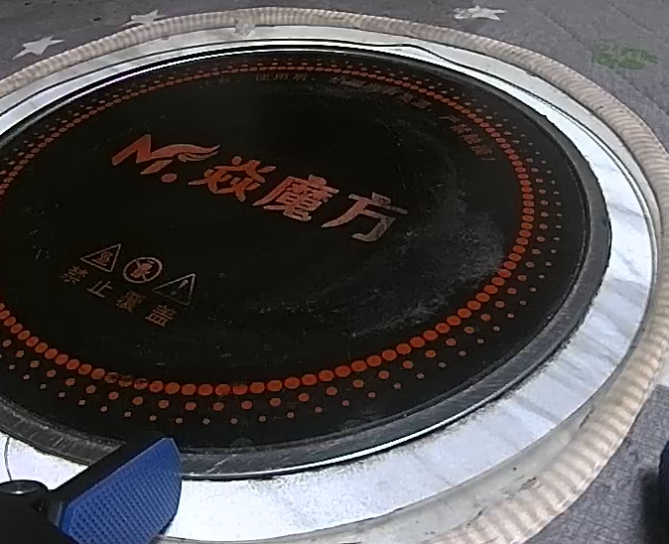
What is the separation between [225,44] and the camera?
343 millimetres

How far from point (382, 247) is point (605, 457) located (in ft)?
0.30

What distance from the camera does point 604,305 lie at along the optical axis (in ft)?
0.64

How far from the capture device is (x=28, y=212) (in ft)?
0.78

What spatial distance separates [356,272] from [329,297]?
1.3 centimetres

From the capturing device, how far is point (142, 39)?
35.0cm

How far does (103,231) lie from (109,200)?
0.02 m

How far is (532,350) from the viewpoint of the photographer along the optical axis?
182 mm

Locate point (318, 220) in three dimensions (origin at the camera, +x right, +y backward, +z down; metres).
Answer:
(-0.005, -0.228, -0.016)

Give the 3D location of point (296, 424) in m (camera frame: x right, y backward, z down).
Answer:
(-0.009, -0.166, 0.034)

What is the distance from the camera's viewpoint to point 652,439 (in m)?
0.16

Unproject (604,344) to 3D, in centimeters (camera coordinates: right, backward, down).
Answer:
(6.9, -18.3, 1.9)

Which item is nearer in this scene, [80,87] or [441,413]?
[441,413]

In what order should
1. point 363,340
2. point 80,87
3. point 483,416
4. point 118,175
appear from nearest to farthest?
point 483,416 → point 363,340 → point 118,175 → point 80,87

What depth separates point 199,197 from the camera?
24.0cm

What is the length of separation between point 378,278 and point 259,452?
0.218ft

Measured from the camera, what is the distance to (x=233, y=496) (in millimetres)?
151

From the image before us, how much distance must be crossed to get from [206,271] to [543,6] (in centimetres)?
26.3

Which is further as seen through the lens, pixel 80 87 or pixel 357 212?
pixel 80 87

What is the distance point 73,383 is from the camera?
0.581ft

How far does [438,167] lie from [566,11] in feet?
0.60

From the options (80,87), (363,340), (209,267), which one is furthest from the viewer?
(80,87)
